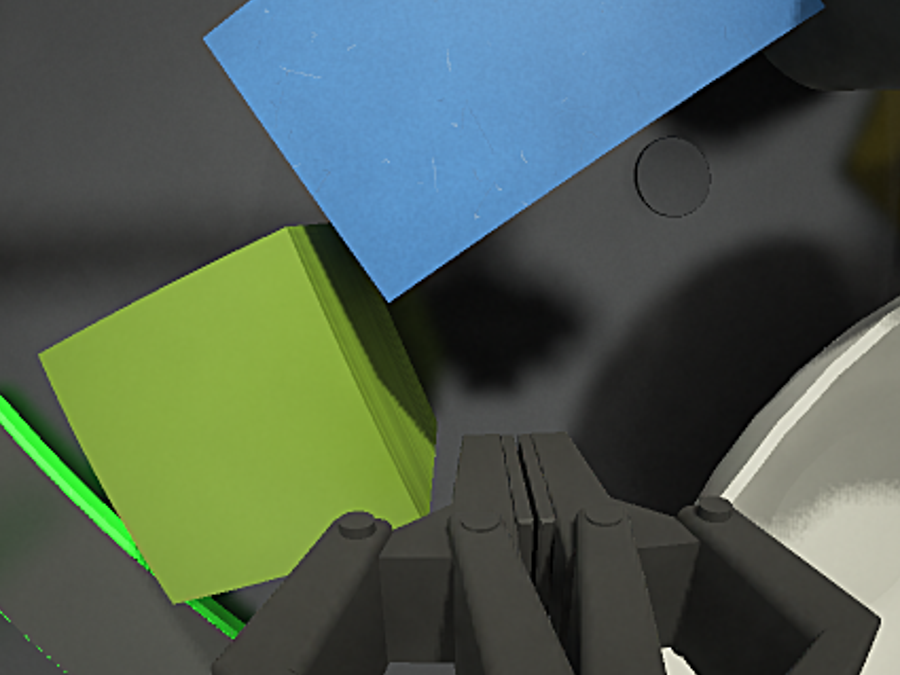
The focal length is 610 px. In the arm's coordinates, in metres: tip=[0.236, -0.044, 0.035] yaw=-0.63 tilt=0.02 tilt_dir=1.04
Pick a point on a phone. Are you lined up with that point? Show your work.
Phone: at (77, 580)
Going straight down, the gripper lands at: (500, 410)
Offset right in the picture ~ -0.128 m
Offset up in the picture ~ -0.056 m
Picture right, in the arm's axes = (cos(yaw), sin(yaw)) = (cos(-0.63), sin(-0.63)) = (0.808, -0.589)
Picture up, in the arm's axes = (-sin(yaw), cos(yaw)) = (0.589, 0.808)
Move = offset right * picture right + offset up * picture up = -0.128 * (0.808, -0.589) + (-0.056) * (0.589, 0.808) = (-0.136, 0.030) m
Target = tip + move = (0.236, -0.044) + (-0.136, 0.030) = (0.100, -0.014) m
Length of the move = sqrt((-0.136)**2 + 0.030**2) = 0.139 m
Lined up (within 0.02 m)? 0.139 >= 0.02, so no
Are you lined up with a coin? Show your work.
Coin: at (672, 176)
Going straight down, the gripper lands at: (500, 410)
Offset right in the picture ~ 0.042 m
Offset up in the picture ~ 0.055 m
Picture right, in the arm's axes = (cos(yaw), sin(yaw)) = (cos(-0.63), sin(-0.63)) = (0.808, -0.589)
Picture up, in the arm's axes = (-sin(yaw), cos(yaw)) = (0.589, 0.808)
Move = offset right * picture right + offset up * picture up = 0.042 * (0.808, -0.589) + 0.055 * (0.589, 0.808) = (0.066, 0.020) m
Target = tip + move = (0.236, -0.044) + (0.066, 0.020) = (0.302, -0.024) m
Length of the move = sqrt(0.066**2 + 0.020**2) = 0.069 m
Lined up (within 0.02 m)? 0.069 >= 0.02, so no
